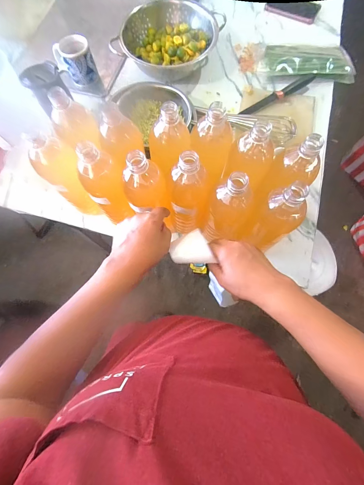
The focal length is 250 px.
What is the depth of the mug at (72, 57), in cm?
70.5
